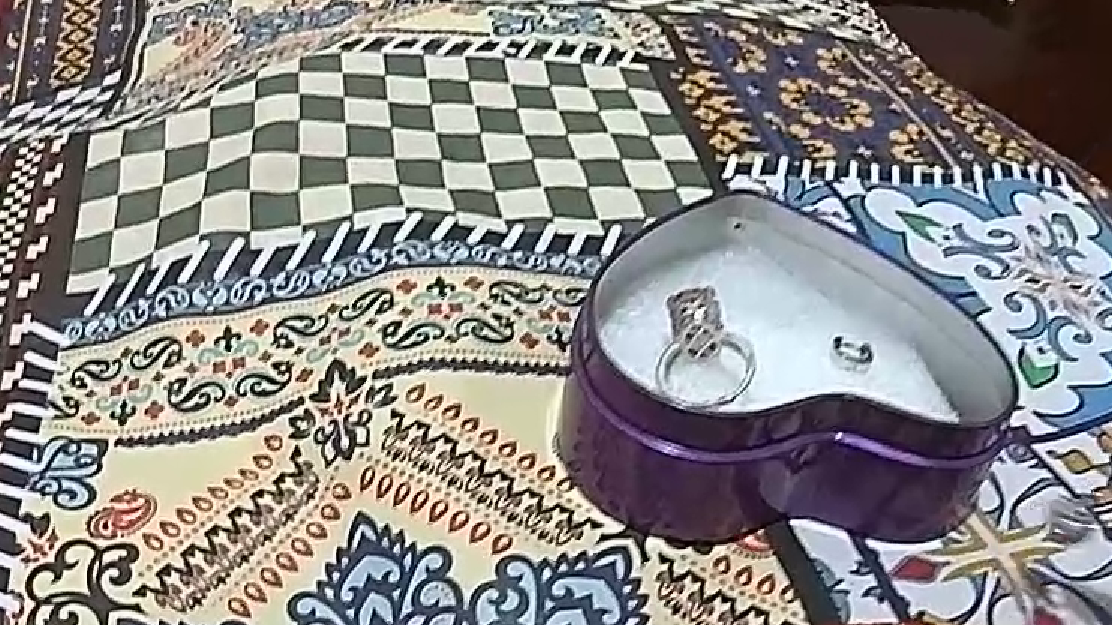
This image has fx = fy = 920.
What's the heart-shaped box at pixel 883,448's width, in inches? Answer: For the heart-shaped box at pixel 883,448, the width is 3.8 inches.
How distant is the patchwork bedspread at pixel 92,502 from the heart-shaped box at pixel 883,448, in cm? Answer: A straight line from the heart-shaped box at pixel 883,448 to the patchwork bedspread at pixel 92,502 would be 17.3 centimeters long.
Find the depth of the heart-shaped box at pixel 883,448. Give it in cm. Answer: The estimated depth of the heart-shaped box at pixel 883,448 from the camera is 19.1 centimeters.
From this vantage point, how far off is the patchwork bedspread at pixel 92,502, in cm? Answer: From where the picture was taken, the patchwork bedspread at pixel 92,502 is about 17.5 centimeters away.
